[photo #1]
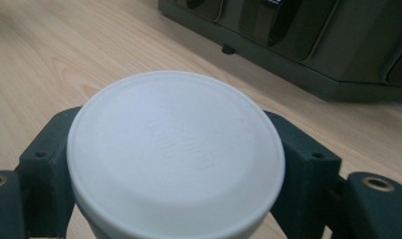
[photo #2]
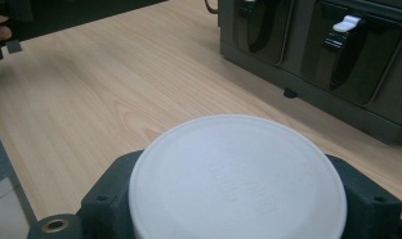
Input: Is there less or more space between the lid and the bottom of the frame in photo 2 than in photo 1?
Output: less
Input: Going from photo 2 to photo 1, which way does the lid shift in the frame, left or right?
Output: left
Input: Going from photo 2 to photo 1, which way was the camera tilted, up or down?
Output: down
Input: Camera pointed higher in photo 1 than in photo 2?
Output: no
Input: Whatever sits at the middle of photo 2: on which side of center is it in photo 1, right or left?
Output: left
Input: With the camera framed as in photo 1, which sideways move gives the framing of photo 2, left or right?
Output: left
